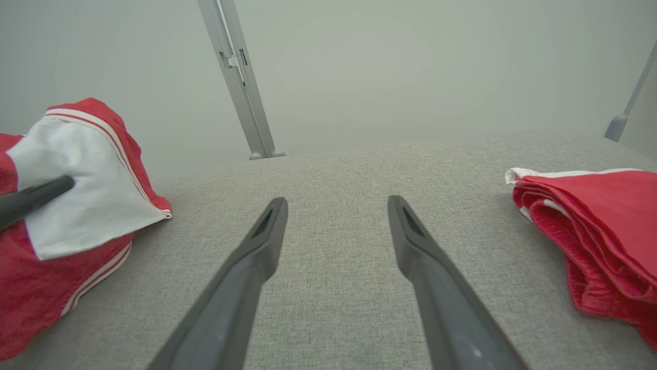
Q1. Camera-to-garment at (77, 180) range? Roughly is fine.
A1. Around 20 centimetres

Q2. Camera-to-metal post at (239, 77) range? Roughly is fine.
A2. Around 62 centimetres

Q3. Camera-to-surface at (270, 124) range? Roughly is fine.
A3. Around 69 centimetres

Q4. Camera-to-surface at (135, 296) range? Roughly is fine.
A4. Around 21 centimetres

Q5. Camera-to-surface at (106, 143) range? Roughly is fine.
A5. Around 23 centimetres

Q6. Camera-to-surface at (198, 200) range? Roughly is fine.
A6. Around 32 centimetres

